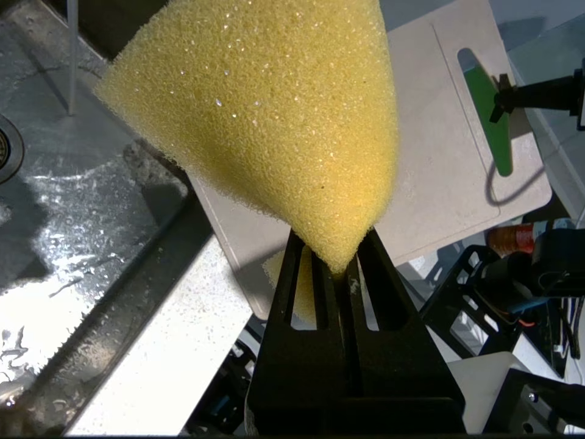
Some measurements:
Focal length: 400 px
Between the point at <531, 358> and the point at <479, 337>, the one more in the foreground is the point at <479, 337>.
Between the point at <421, 143> and the point at <481, 326>, the one more in the foreground is the point at <421, 143>.
From the viewpoint of this photo, the point at <95, 331> is 57.4 cm away.
A straight line from the point at <479, 337> to the point at <95, 331> would be 59.2 cm long.
The actual distance between the point at <421, 143> and the point at <14, 67> is close to 57.6 cm.
